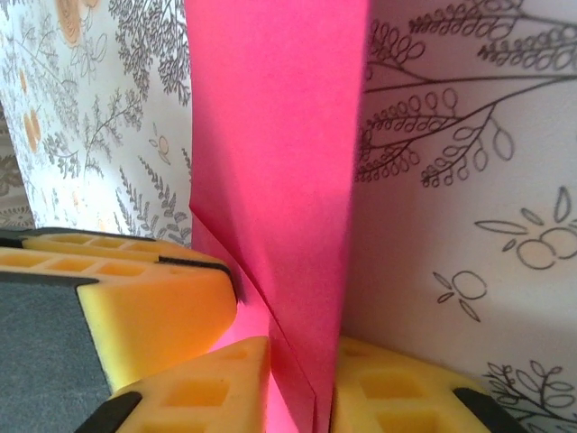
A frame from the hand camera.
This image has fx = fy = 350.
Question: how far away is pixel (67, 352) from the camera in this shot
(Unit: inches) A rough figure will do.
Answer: 3in

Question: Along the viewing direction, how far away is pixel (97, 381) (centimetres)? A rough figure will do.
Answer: 8cm

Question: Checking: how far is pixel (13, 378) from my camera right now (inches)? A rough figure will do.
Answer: 3in

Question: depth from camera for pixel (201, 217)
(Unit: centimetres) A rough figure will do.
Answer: 12cm

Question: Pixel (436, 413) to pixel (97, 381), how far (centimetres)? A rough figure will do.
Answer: 7cm

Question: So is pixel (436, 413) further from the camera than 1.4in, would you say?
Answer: Yes

